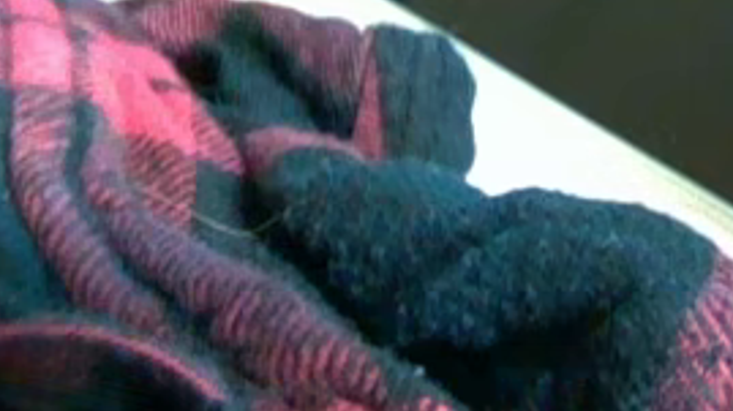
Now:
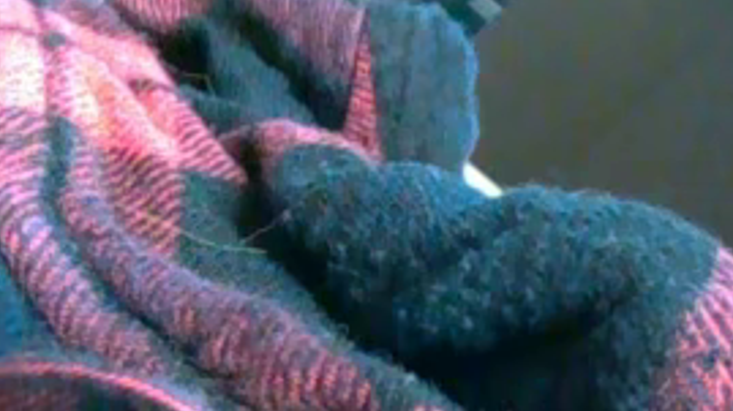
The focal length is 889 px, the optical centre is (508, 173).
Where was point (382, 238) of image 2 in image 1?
moved
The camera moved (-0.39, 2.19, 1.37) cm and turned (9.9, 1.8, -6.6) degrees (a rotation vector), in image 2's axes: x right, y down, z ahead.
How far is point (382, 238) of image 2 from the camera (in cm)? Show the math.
Match in image 1: it moved, so can't triangulate
Estimated depth ≈ 8.1 cm
